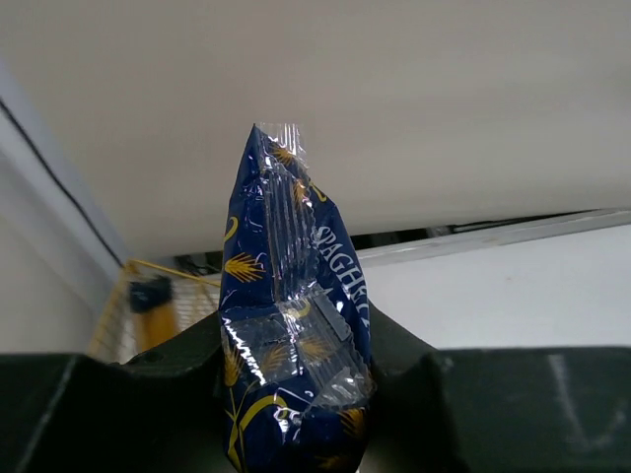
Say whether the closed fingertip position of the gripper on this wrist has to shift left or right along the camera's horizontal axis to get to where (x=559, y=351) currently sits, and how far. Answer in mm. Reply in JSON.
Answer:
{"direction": "right", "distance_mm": 27}

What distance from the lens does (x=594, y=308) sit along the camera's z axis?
602 millimetres

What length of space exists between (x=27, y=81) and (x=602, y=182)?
2.916 feet

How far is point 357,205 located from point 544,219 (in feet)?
1.23

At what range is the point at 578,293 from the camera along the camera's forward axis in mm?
621

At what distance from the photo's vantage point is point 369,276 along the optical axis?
0.66m

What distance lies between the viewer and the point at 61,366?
0.111 feet

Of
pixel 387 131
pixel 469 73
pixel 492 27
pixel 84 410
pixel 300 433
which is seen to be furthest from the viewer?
pixel 387 131

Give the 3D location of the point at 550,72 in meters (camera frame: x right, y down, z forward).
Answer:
(0.310, -0.227, 0.509)

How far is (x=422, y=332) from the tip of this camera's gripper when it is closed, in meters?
0.49

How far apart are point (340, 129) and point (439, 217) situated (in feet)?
0.92

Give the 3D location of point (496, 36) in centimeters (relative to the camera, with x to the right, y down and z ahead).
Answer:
(21.8, -25.1, 46.7)

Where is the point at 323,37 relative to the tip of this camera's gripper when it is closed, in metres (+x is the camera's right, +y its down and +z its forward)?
(0.012, -0.255, 0.299)

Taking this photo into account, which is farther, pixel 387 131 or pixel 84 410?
pixel 387 131

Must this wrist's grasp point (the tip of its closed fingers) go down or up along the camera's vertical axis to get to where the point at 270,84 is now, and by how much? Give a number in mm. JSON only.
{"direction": "up", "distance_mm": 216}

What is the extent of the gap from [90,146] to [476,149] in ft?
1.86

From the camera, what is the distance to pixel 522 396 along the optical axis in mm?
31

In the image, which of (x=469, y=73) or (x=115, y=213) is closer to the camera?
(x=469, y=73)

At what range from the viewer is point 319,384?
73 mm

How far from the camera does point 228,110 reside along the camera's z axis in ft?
1.67

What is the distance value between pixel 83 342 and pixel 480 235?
2.376 feet

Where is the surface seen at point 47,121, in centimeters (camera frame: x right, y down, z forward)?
(-35.2, -15.7, 49.7)

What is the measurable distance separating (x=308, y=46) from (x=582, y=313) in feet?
1.85

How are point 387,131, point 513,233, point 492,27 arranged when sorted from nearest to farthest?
point 492,27 < point 387,131 < point 513,233

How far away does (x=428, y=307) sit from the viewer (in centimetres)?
61.7

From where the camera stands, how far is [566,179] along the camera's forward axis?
66.9 cm

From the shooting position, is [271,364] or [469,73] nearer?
[271,364]
